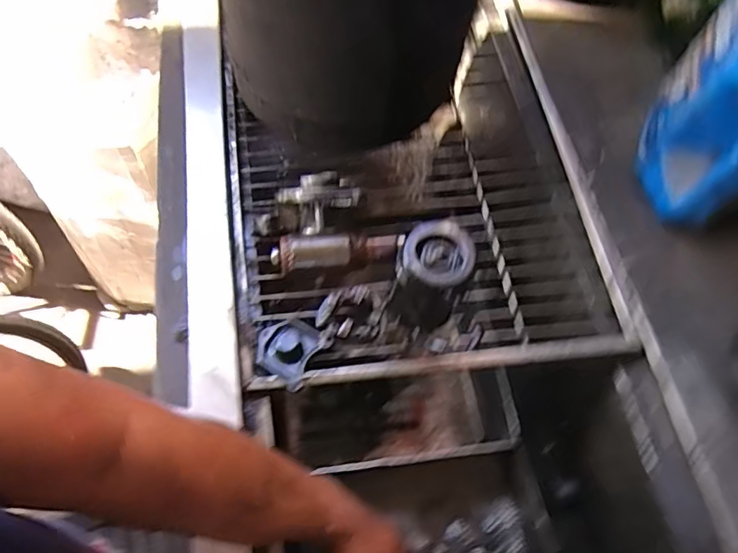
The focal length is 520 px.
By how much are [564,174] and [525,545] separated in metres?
0.453

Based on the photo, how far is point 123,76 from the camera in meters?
0.863

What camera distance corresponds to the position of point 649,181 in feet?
2.173

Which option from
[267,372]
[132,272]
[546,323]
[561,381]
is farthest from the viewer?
[132,272]

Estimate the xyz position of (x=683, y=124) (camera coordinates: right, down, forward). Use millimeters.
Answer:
(331, -161, 606)

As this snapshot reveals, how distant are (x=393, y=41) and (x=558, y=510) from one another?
1.961ft

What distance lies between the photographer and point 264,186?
0.637 m

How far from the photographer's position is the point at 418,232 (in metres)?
0.494

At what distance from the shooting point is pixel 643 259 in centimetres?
62.9

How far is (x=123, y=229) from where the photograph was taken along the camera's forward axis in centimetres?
109.2

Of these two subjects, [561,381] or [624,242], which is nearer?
[624,242]

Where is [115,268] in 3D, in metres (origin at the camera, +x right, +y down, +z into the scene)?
(-0.676, -0.022, 1.301)

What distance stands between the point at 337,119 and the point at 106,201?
2.066 feet

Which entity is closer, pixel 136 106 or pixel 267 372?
pixel 267 372

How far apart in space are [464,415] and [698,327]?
288 millimetres

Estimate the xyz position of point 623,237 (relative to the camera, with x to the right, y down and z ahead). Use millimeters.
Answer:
(289, -44, 644)

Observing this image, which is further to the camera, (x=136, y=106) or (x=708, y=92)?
(x=136, y=106)

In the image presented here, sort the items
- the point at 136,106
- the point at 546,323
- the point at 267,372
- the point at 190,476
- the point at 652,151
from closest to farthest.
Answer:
the point at 190,476
the point at 267,372
the point at 546,323
the point at 652,151
the point at 136,106

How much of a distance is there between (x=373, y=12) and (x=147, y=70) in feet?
1.883

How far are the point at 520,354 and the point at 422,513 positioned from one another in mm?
233

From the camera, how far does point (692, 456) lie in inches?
21.27

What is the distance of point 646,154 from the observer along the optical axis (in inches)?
26.07

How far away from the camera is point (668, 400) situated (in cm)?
56.5
